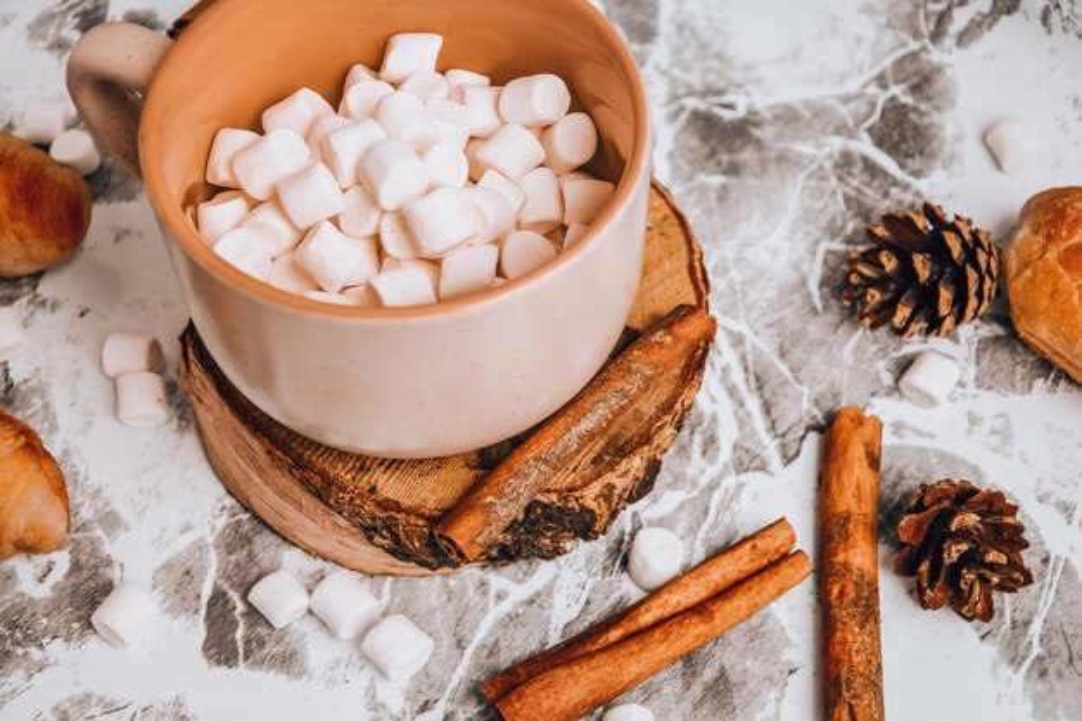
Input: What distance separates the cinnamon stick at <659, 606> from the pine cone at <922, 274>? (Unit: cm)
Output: Just about 10.8 cm.
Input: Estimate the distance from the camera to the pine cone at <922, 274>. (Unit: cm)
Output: That's 45.7 cm.
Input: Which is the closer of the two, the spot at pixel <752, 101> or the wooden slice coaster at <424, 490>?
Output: Pretty sure it's the wooden slice coaster at <424, 490>.
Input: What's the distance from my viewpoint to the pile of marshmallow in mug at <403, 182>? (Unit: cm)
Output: Somewhere near 37.3 cm.
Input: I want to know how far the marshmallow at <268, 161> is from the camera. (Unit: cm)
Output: Close to 38.0 cm.
